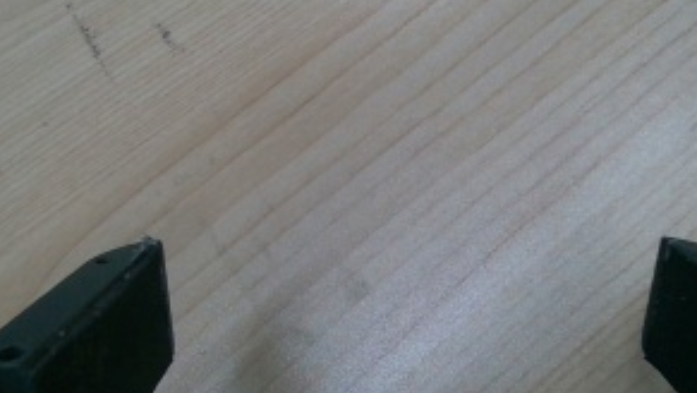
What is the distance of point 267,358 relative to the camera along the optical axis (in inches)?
4.71

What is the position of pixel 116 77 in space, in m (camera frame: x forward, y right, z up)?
(0.163, -0.072, 0.036)

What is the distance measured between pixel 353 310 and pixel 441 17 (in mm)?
86

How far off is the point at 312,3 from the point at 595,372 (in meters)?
0.13

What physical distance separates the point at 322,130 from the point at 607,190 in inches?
2.85

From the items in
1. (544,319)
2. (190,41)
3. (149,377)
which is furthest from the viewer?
(190,41)

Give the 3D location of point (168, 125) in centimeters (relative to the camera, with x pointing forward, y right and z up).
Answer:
(15.2, -5.2, 2.0)

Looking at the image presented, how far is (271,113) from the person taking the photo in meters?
0.15

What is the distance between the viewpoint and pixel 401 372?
11.3 centimetres

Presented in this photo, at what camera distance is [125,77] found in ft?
0.53

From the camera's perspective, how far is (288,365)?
0.12 m

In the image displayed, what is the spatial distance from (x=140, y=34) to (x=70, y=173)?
0.164 feet

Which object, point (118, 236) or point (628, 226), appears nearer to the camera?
point (628, 226)

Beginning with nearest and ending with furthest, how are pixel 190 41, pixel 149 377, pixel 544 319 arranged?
pixel 149 377 < pixel 544 319 < pixel 190 41

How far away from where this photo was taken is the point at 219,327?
0.12 meters

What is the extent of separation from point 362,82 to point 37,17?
0.12 meters

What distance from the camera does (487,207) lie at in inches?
4.91

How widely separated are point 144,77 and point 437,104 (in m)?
0.09

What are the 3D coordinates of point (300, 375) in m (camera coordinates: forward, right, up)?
(0.117, -0.011, -0.041)

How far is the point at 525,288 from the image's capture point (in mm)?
116

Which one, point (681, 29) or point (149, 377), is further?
point (681, 29)

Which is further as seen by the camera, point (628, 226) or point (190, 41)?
point (190, 41)

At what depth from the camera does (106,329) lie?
2.87 inches
